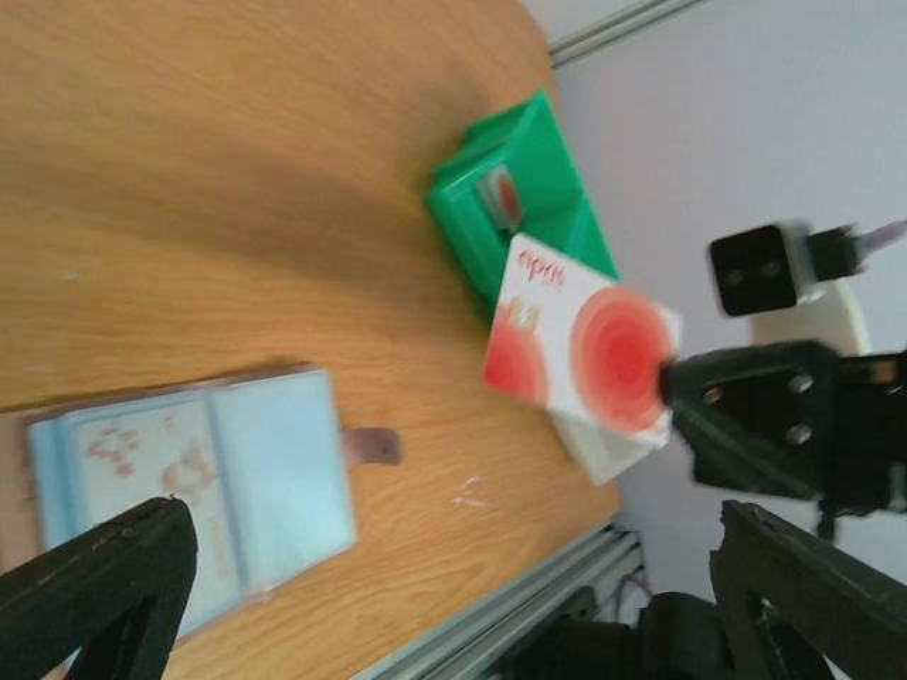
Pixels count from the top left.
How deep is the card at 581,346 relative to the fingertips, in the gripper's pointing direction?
about 10.3 cm

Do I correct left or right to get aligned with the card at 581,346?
right

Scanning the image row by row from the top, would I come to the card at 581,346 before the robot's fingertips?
yes

